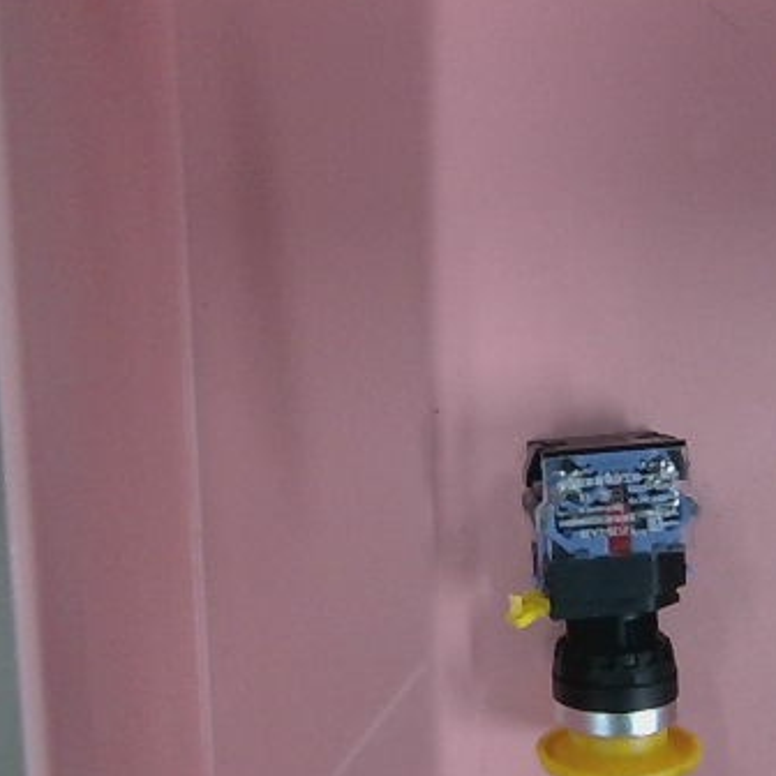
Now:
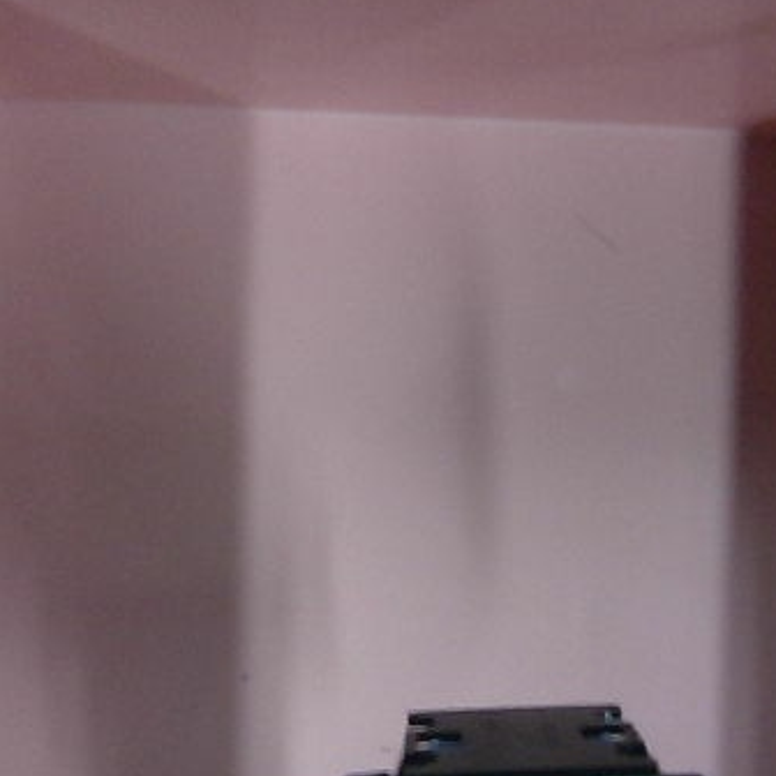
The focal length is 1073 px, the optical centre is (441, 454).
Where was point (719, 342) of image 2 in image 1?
out of view
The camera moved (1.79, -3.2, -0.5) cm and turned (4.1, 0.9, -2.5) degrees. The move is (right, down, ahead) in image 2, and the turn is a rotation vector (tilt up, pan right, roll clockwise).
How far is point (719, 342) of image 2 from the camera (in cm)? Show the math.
Same point in image 1: out of view, so can't triangulate
Estimated depth ≈ 25.9 cm
